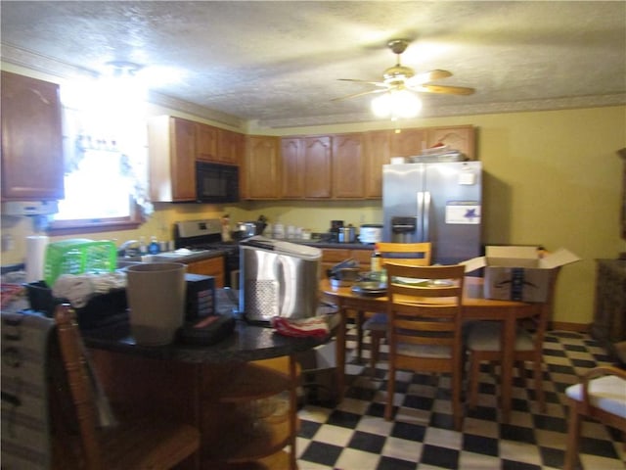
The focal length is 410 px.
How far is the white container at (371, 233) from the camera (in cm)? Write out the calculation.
Opposite edges: (358, 234), (382, 234)
True span: about 26.5 cm
Span in the image = 382 - 358 = 24 px
Depth = focal length * true span / span in the image = 410 * 26.5 / 24 = 452.7 cm
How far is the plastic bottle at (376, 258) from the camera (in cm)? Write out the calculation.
Opposite edges: (376, 245), (375, 271)
True span: about 20.1 cm
Span in the image = sqrt((376 - 375)^2 + (271 - 245)^2) = 26 px
Depth = focal length * true span / span in the image = 410 * 20.1 / 26 = 317.0 cm
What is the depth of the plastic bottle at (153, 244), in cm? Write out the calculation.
Opposite edges: (153, 235), (153, 254)
True span: about 18.0 cm
Span in the image = 254 - 235 = 19 px
Depth = focal length * true span / span in the image = 410 * 18.0 / 19 = 388.4 cm
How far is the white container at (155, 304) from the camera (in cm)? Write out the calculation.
Opposite edges: (155, 262), (155, 346)
True span: about 25.7 cm
Span in the image = 346 - 262 = 84 px
Depth = focal length * true span / span in the image = 410 * 25.7 / 84 = 125.4 cm
